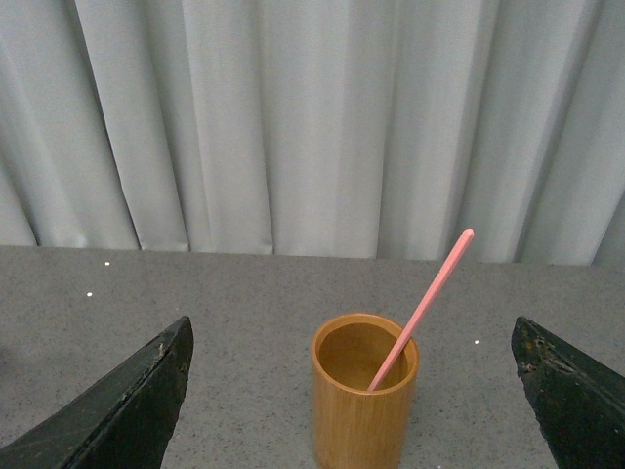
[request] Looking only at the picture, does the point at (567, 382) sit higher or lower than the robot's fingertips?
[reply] Lower.
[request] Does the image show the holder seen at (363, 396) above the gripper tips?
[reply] Nope.
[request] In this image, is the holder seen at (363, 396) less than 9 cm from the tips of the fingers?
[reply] Nope.
